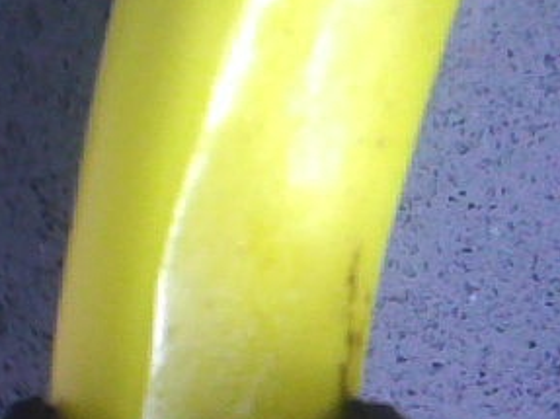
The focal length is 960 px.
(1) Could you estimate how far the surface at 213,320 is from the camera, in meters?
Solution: 0.105 m.
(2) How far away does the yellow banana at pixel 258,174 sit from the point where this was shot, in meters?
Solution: 0.107 m.
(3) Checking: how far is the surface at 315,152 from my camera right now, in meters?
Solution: 0.108 m.
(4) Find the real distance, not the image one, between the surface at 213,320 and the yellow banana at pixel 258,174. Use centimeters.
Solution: 1.7 cm.
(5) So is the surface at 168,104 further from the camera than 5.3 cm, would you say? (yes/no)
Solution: Yes.
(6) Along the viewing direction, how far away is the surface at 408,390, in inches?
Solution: 10.4 in.
